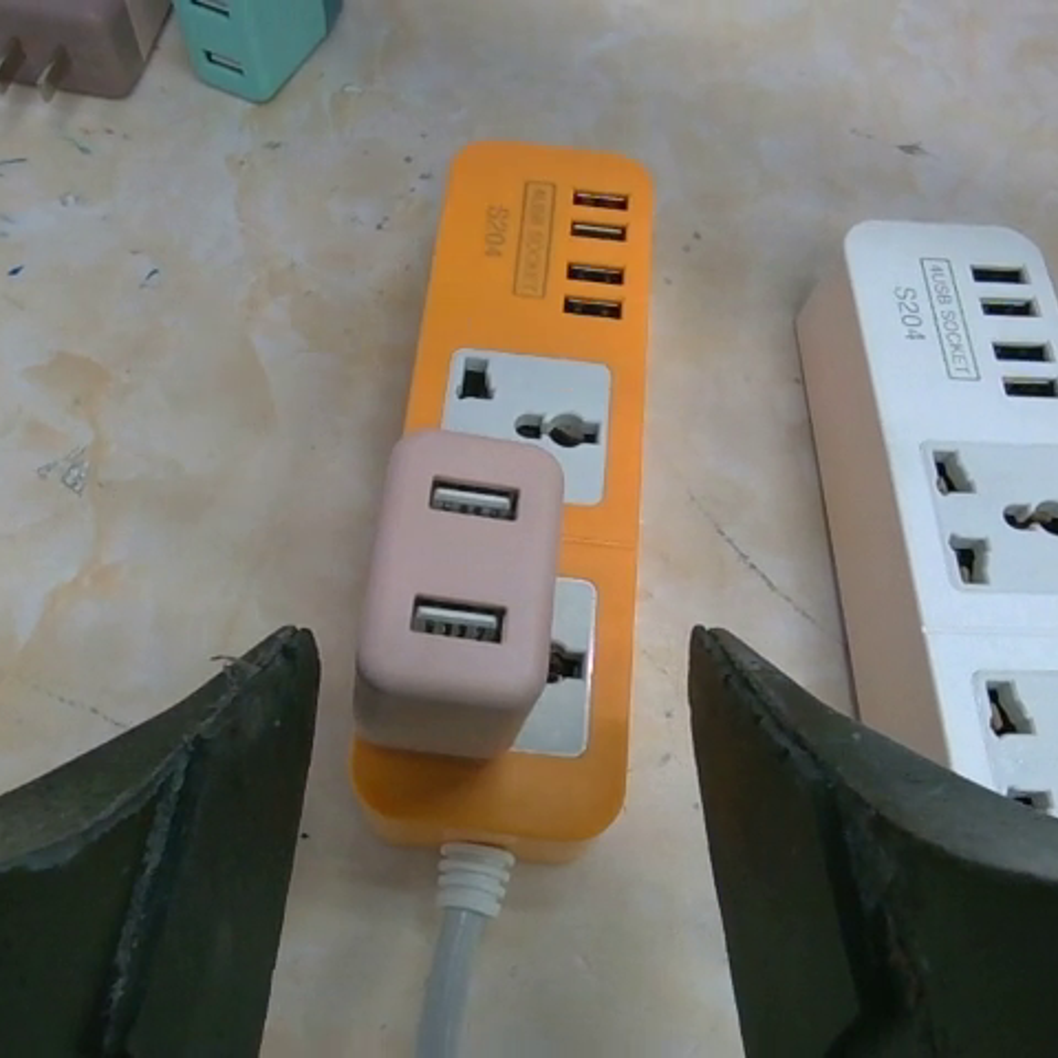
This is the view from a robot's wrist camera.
How wide is the pinkish-brown USB plug at 468,534, so I know how far to open the claw?
A. 2.1 inches
B. 4.3 inches
C. 0.5 inches
D. 1.0 inches
D. 1.0 inches
How long is the pinkish-brown USB plug at 468,534 in reality?
A. 3.8 inches
B. 1.8 inches
B. 1.8 inches
how far away is the pinkish-brown USB plug at 468,534 from the orange socket strip at 545,225
A. 7.9 inches
B. 4.3 inches
B. 4.3 inches
